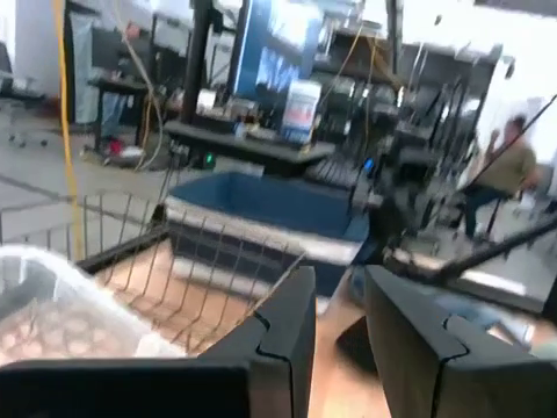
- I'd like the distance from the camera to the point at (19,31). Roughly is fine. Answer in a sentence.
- The point at (19,31) lies at roughly 509 cm from the camera.
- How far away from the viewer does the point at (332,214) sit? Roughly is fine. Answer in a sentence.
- The z-distance from the camera to the point at (332,214) is 73 cm.
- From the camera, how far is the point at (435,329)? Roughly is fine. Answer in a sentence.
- The distance from the camera to the point at (435,329) is 7 cm.
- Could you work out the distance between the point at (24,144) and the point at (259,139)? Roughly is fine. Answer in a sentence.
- Taking depth into account, the point at (24,144) and the point at (259,139) are 454 cm apart.
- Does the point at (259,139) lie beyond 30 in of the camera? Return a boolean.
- True
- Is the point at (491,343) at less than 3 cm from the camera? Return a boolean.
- False
